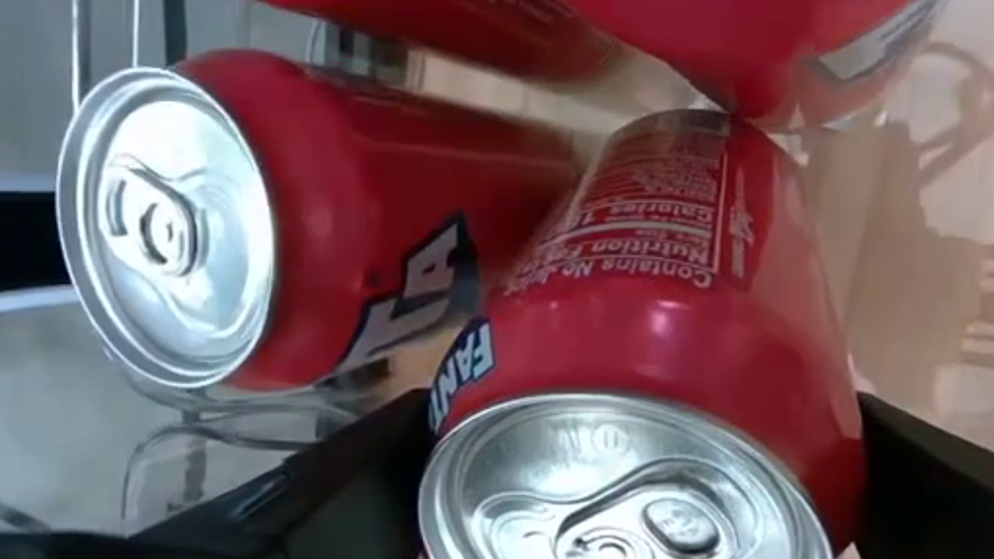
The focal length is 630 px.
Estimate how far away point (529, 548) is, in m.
0.09
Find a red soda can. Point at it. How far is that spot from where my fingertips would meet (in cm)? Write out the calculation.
Where the fingertips would meet: pixel (614, 424), depth ≈ 11.0 cm
Red soda can: pixel (297, 207), depth ≈ 10.0 cm
Ahead = object depth - fingertip depth = 10.0 - 11.0 = -1.0 cm
Right of the fingertips ≈ -5.1 cm
Down from the fingertips ≈ -3.6 cm
Distance = √(ahead² + right² + down²) = √((-1.0)² + (-5.1)² + (-3.6)²) = 6.3 cm
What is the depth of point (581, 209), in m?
0.10
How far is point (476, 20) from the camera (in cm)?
12.8
